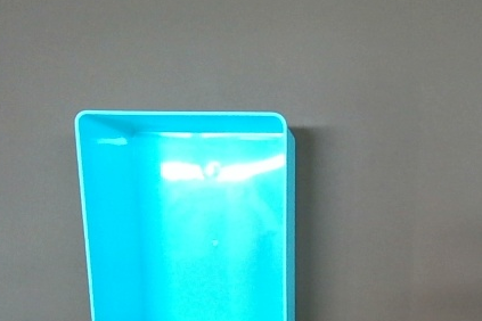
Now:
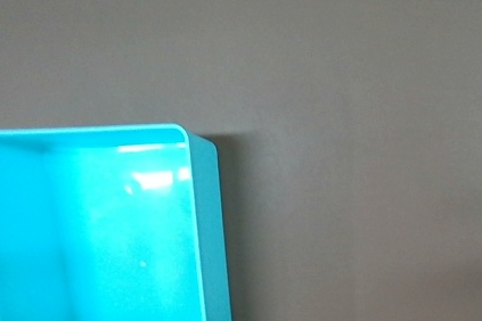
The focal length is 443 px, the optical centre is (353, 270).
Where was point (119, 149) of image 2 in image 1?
[203, 135]
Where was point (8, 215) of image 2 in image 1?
[104, 190]
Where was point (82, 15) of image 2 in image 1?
[182, 12]
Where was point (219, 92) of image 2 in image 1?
[302, 89]
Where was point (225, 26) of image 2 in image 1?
[312, 30]
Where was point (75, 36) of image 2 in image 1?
[174, 31]
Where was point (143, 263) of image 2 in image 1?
[215, 242]
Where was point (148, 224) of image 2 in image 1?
[224, 206]
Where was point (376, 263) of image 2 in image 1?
[434, 253]
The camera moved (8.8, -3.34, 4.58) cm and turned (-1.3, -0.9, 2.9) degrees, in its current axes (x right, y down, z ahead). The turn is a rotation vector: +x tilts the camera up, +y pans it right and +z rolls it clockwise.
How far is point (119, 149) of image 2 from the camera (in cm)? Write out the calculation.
In image 1: (203, 135)
Lens distortion: small
Without the rotation = (203, 135) rotated by (1.3, 0.9, -2.9) degrees = (203, 132)
Shift in x = 203 - 119 = 84 px
Pixels from centre = 203 - 353 = -150 px
Depth = (focal length · move right - pixels from centre · move ahead) / shift = (443 · 8.8 - (-150) · 4.58) / 84 = (3898.4 - (-687)) / 84 = 4585.4 / 84 = 54.6 cm
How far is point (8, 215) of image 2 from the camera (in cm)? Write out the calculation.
In image 1: (104, 190)
Lens distortion: small
Without the rotation = (104, 190) rotated by (1.3, 0.9, -2.9) degrees = (108, 193)
Shift in x = 108 - 8 = 100 px
Pixels from centre = 108 - 353 = -245 px
Depth = (focal length · move right - pixels from centre · move ahead) / shift = (443 · 8.8 - (-245) · 4.58) / 100 = (3898.4 - (-1122.1)) / 100 = 5020.5 / 100 = 50.2 cm
